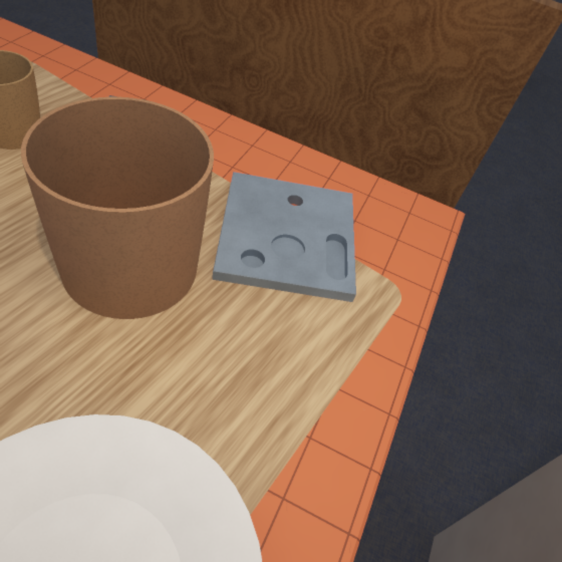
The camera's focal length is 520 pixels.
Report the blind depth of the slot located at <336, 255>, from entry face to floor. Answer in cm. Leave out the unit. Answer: 0.7
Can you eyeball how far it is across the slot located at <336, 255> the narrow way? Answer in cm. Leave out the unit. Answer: 1.6
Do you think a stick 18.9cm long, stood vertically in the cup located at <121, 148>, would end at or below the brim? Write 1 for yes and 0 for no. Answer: 0
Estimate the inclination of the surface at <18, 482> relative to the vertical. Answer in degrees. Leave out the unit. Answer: 69
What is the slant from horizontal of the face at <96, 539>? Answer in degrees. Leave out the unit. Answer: 0
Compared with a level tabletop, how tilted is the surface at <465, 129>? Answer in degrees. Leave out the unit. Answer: 90
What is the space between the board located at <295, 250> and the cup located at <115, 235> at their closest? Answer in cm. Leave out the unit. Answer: 1.1
